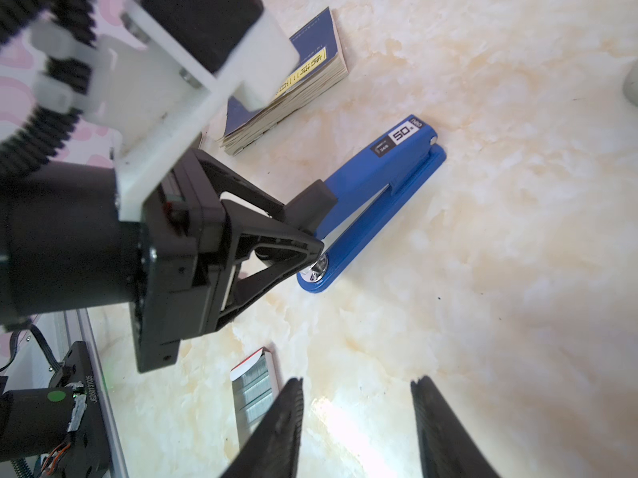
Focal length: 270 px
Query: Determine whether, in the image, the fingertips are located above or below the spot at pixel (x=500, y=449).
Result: Above.
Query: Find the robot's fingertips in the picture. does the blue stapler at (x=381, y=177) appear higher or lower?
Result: Higher.
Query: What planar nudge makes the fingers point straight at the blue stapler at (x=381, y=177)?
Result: 1.9 cm to the right, then 4.0 cm up.
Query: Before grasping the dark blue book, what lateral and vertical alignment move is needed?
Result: 3.2 cm to the left, then 11.0 cm up.
